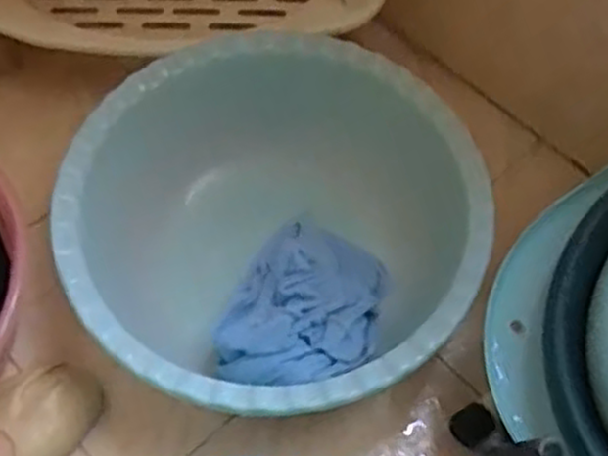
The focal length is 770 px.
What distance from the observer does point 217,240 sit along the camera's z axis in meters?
0.79

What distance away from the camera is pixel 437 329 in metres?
0.62

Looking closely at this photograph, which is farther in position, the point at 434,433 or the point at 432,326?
the point at 434,433

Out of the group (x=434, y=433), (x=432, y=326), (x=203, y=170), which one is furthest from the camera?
(x=203, y=170)

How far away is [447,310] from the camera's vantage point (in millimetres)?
624

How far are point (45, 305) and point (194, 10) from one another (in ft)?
1.18

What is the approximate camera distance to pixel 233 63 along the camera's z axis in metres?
0.78

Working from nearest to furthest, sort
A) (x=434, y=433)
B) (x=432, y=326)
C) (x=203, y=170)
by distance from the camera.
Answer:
(x=432, y=326) < (x=434, y=433) < (x=203, y=170)

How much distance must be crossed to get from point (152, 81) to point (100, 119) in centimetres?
6.6

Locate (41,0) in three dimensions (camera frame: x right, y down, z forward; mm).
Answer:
(-290, -252, 856)

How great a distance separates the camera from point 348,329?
2.232 ft

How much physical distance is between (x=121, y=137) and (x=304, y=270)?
0.22 m

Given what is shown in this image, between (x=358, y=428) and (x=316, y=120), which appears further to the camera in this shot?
(x=316, y=120)

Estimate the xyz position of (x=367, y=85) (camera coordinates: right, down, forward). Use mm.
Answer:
(65, -144, 786)

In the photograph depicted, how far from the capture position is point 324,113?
2.615 feet

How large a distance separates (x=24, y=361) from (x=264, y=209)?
27.6 cm

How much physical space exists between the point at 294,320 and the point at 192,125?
9.53 inches

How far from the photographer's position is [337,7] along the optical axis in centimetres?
80.7

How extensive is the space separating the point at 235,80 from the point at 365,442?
1.232 ft

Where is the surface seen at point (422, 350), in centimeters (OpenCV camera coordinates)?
(9.3, 9.7, 61.0)

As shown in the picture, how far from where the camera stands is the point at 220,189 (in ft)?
2.62

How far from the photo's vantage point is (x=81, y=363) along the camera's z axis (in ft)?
2.36
